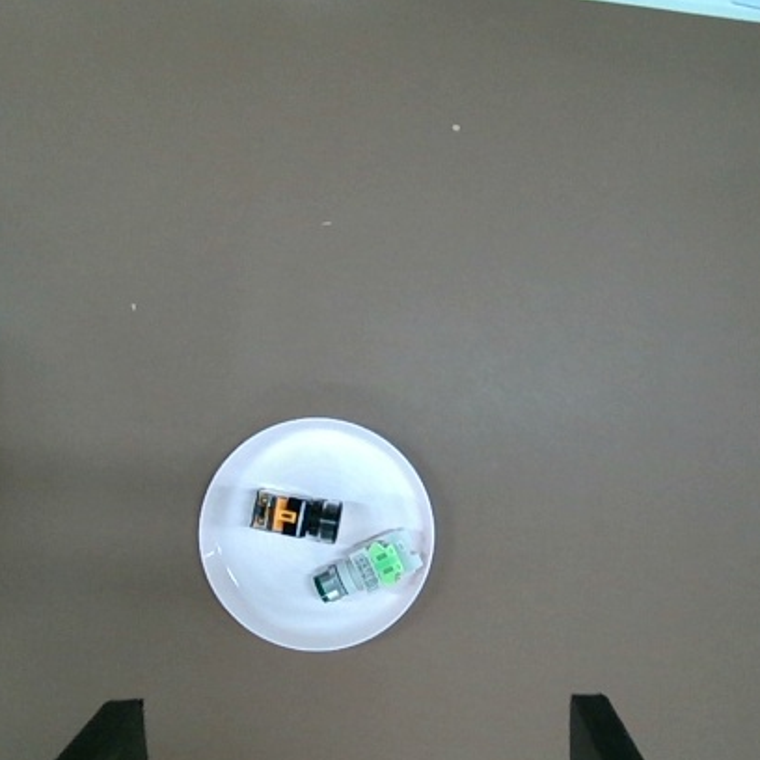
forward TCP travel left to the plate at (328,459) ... 41 centimetres
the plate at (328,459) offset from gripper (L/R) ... left: 5 centimetres
